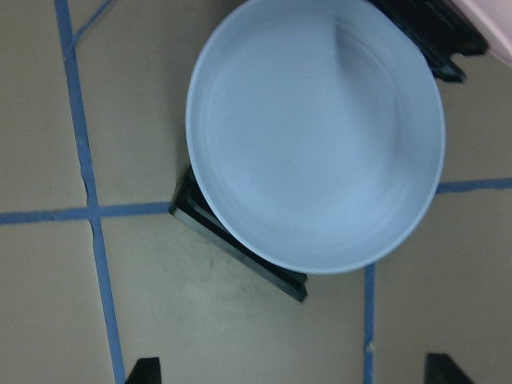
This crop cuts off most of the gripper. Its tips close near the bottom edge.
Operator: For alignment with the blue plate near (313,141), how much vertical motion in the tool frame does the gripper need? (in cm) Digits only. Positive means down.
Robot: -9.3
Operator: Say how far the tool tip is from the rack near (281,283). (in cm) Digits only.
Robot: 15.4
Operator: Is the blue plate left or right of the gripper, and by how much? (in cm) Digits only. Count right as positive.
Robot: 3.3
Operator: I want to know how far the blue plate is from the camera. (in cm) Digits only.
Robot: 34.6
